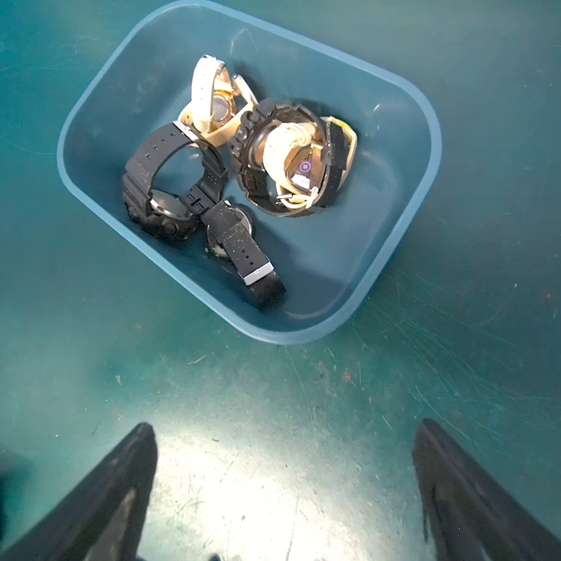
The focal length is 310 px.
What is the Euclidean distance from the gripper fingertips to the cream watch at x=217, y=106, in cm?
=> 23 centimetres in a straight line.
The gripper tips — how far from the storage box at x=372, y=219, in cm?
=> Distance is 18 centimetres.
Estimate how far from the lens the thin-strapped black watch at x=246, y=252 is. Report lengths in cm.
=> 22 centimetres.
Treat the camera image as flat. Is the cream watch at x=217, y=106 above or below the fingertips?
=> The cream watch at x=217, y=106 appears above the fingertips in the camera image.
